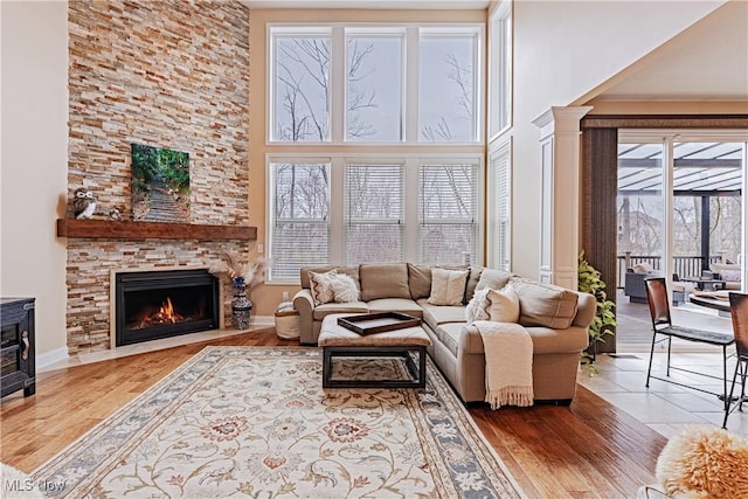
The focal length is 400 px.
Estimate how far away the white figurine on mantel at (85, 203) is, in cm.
422.3
